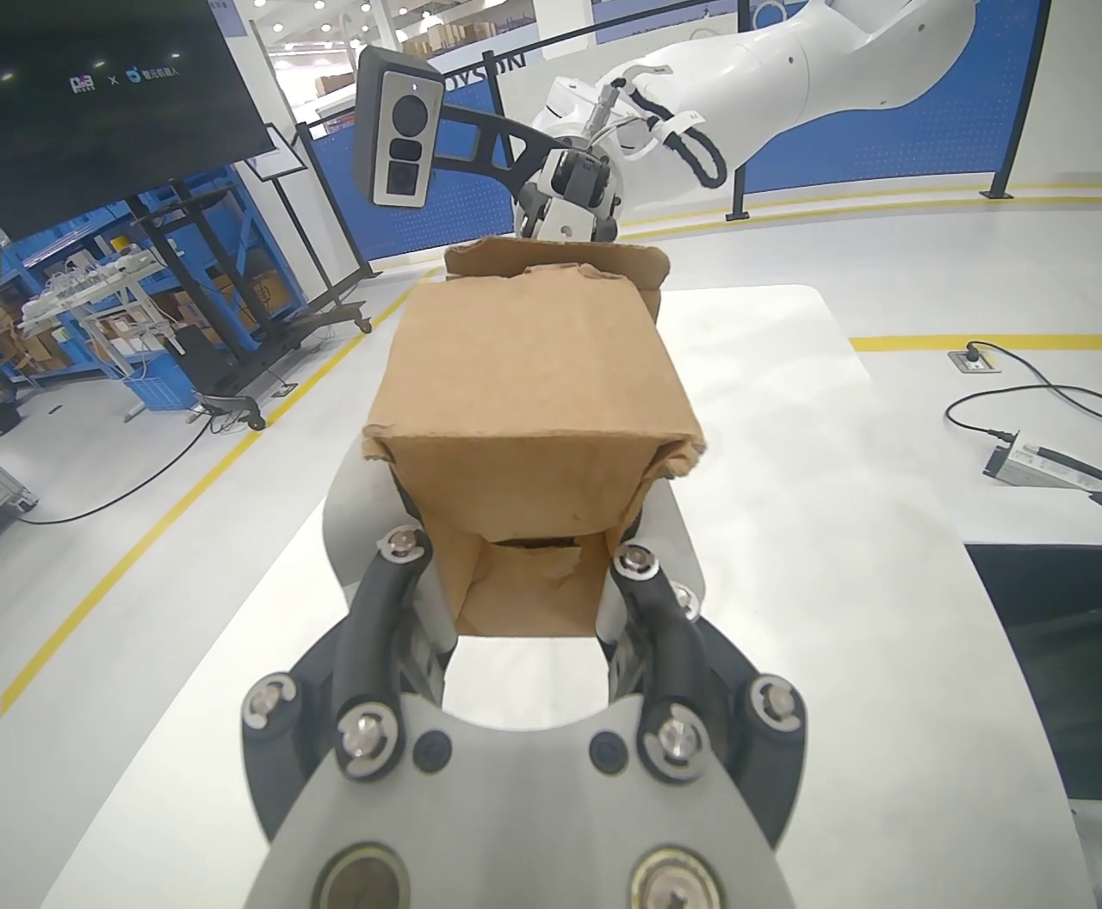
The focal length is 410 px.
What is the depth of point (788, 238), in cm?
223.2
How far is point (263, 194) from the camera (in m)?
2.592
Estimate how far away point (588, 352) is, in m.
0.095
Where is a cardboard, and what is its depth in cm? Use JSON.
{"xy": [529, 408], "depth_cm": 8.5}
